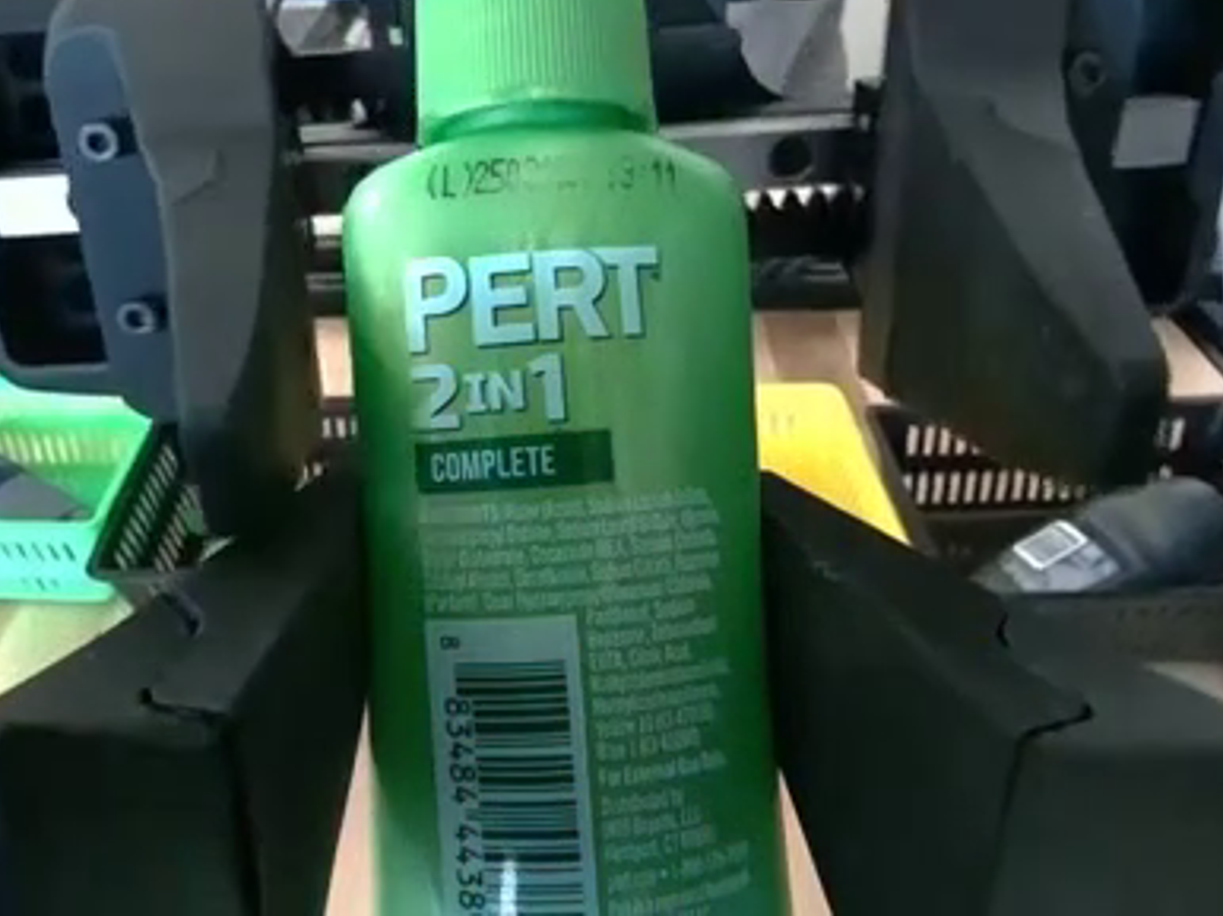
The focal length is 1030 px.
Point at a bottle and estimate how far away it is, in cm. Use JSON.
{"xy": [543, 239], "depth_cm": 8.4}
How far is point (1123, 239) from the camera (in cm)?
15.8
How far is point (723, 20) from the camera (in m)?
0.154
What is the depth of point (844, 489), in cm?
42.5
